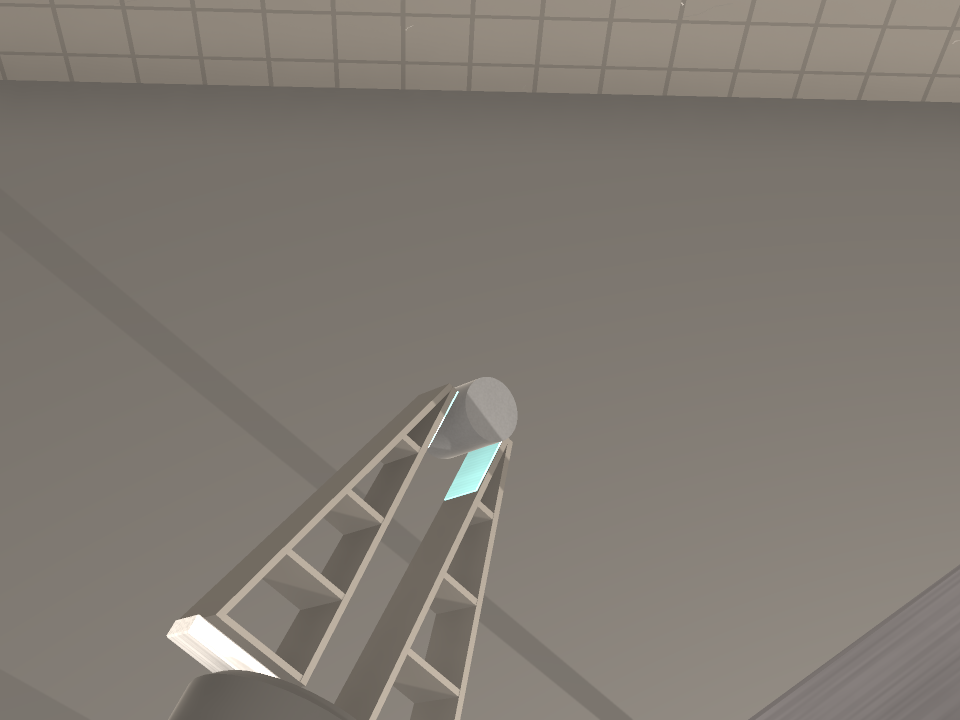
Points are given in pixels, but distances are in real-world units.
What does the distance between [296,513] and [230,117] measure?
30.0 cm

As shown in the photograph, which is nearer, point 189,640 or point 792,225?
point 189,640

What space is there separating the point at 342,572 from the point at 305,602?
0.01m

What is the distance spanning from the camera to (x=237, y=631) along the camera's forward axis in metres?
0.43

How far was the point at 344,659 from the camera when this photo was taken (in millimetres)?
586

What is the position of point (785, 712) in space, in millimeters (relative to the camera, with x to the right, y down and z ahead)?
(60, 69, 313)

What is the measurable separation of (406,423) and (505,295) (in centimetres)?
19.6

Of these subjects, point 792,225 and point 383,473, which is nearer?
point 383,473

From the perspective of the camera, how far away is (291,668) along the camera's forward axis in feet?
1.43

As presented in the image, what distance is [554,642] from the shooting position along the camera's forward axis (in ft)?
1.94

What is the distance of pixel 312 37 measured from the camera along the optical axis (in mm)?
705

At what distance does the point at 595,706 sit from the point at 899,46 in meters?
0.33

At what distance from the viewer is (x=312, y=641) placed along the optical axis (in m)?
0.45

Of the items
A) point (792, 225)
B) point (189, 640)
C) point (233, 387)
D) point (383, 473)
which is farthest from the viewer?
point (792, 225)

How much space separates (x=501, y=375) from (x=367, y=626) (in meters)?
0.12

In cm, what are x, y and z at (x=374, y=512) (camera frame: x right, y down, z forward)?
(-3.1, 4.4, 46.7)

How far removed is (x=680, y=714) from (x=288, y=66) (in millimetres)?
335

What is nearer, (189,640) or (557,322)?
(189,640)

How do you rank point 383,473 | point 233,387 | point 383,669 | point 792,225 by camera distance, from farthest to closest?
1. point 792,225
2. point 233,387
3. point 383,473
4. point 383,669

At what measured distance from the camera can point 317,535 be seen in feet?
2.01

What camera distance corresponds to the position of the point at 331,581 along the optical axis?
46.6 cm

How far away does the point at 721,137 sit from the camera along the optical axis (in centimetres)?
72.6

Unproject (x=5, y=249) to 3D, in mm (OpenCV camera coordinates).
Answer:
(-200, -47, 677)
